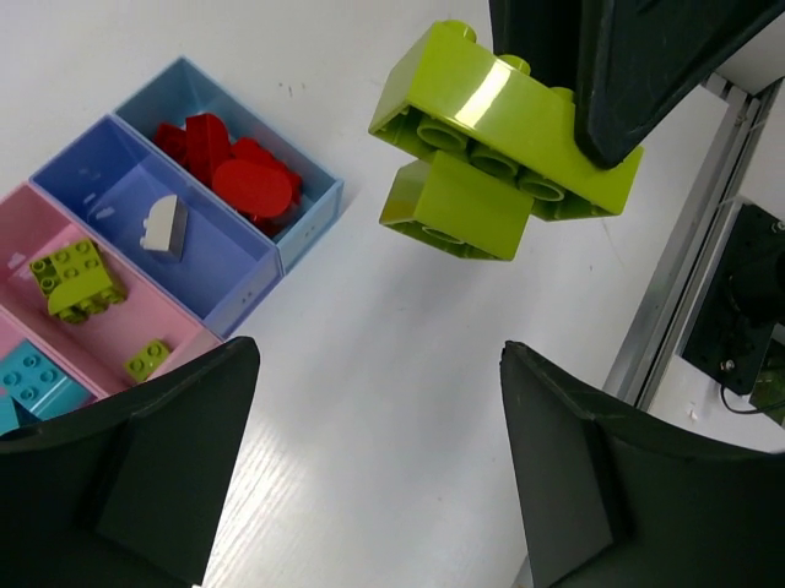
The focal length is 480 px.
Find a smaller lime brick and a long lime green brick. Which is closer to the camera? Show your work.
Smaller lime brick: at (135, 366), depth ≈ 36.5 cm
Long lime green brick: at (456, 98), depth ≈ 10.8 cm
Depths: 10.8 < 36.5
Answer: long lime green brick
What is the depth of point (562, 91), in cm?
11.9
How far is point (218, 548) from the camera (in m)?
0.361
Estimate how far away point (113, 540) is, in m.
0.076
